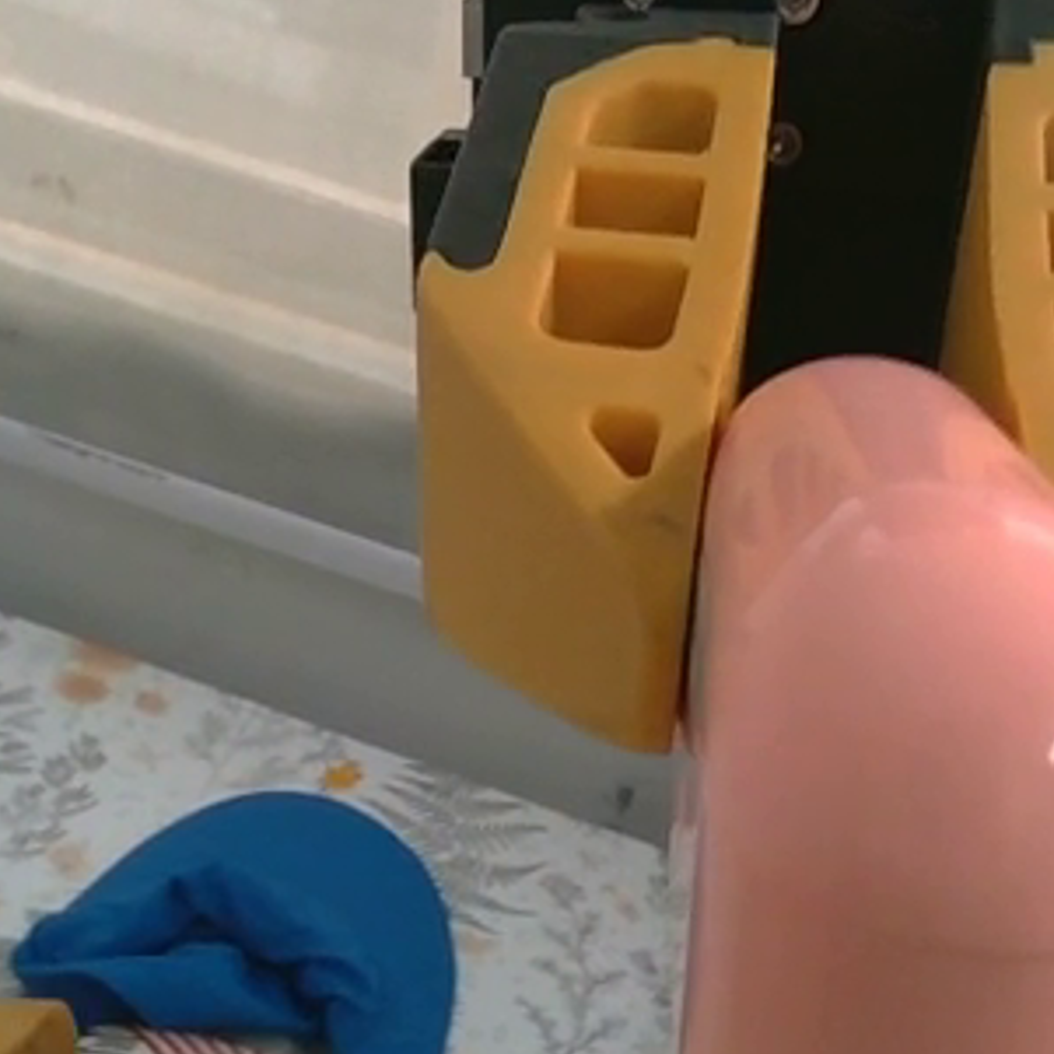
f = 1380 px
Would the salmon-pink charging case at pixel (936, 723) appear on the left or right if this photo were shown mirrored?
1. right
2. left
2. left

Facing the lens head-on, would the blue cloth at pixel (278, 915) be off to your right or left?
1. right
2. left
1. right

